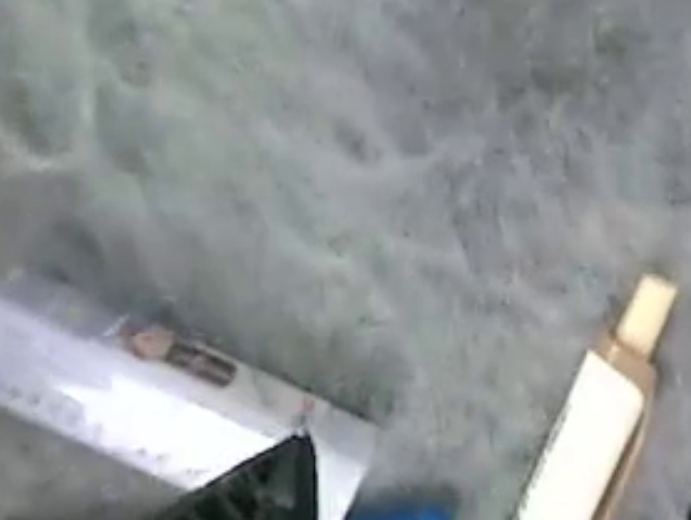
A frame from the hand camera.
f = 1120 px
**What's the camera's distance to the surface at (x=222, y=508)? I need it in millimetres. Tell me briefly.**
119 millimeters, roughly.

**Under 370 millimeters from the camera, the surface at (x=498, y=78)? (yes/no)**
yes

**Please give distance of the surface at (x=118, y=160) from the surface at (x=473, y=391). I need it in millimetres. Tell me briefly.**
Around 66 millimeters, point to point.

